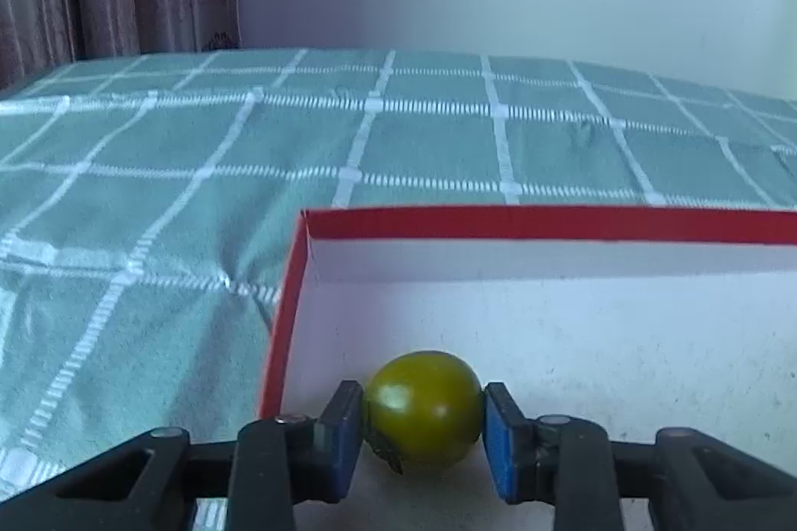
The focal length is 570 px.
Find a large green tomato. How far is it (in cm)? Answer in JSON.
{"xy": [426, 398], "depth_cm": 13.8}
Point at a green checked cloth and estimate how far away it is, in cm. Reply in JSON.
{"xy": [62, 281], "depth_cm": 22.4}
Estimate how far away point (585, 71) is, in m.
0.520
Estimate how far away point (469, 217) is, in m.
0.229
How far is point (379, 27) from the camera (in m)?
1.085
